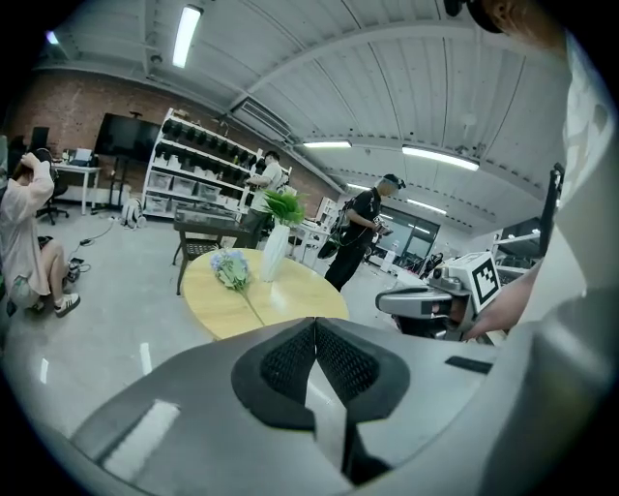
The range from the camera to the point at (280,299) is 45.0 centimetres.
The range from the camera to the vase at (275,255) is 48.1 centimetres.
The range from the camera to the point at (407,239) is 463.0 centimetres.
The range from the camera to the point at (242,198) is 307.8 centimetres.
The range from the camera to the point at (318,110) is 215.7 centimetres.
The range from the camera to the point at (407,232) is 461.7 centimetres.
